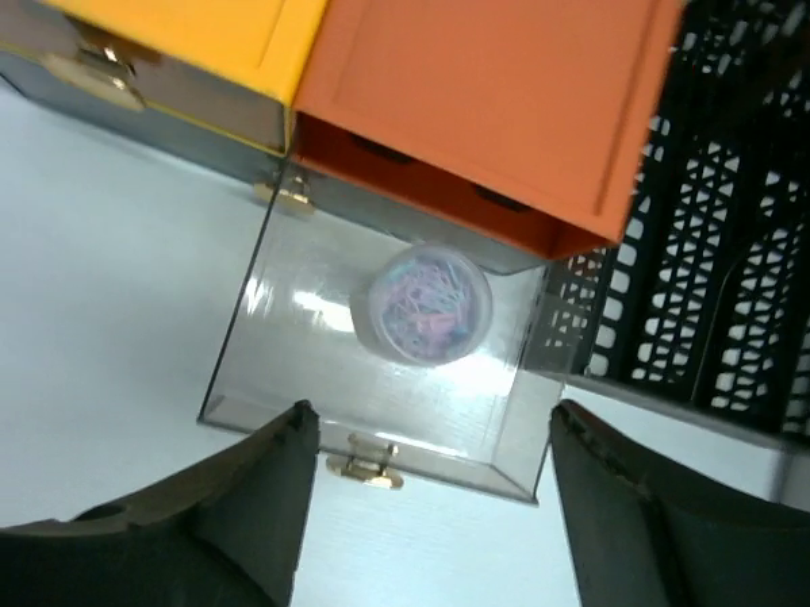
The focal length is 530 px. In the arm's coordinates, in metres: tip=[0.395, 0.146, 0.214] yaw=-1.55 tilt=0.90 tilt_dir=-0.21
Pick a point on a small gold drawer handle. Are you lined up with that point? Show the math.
Small gold drawer handle: at (95, 70)
Going straight down, the gripper lands at: (340, 369)
Error right in the image ≈ -0.115 m
Error up in the image ≈ 0.133 m
Image right, in the arm's axes = (cos(yaw), sin(yaw)) = (cos(-1.55), sin(-1.55)) = (0.021, -1.000)
Image up, in the arm's axes = (-sin(yaw), cos(yaw)) = (1.000, 0.021)
Move = error right × image right + error up × image up = -0.115 × (0.021, -1.000) + 0.133 × (1.000, 0.021) = (0.131, 0.118) m
New position = tip + move = (0.395, 0.146) + (0.131, 0.118) = (0.526, 0.264) m
Length of the move = √(0.131² + 0.118²) = 0.176 m
Lined up (within 0.02 m)? 0.176 ≥ 0.02, so no
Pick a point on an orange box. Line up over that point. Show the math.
Orange box: at (496, 115)
Going straight down, the gripper lands at: (340, 369)
Error right in the image ≈ 0.054 m
Error up in the image ≈ 0.123 m
Image right, in the arm's axes = (cos(yaw), sin(yaw)) = (cos(-1.55), sin(-1.55)) = (0.021, -1.000)
Image up, in the arm's axes = (-sin(yaw), cos(yaw)) = (1.000, 0.021)
Move = error right × image right + error up × image up = 0.054 × (0.021, -1.000) + 0.123 × (1.000, 0.021) = (0.124, -0.051) m
New position = tip + move = (0.395, 0.146) + (0.124, -0.051) = (0.519, 0.095) m
Length of the move = √(0.124² + (-0.051)²) = 0.134 m
Already lined up (within 0.02 m)? 0.134 ≥ 0.02, so no
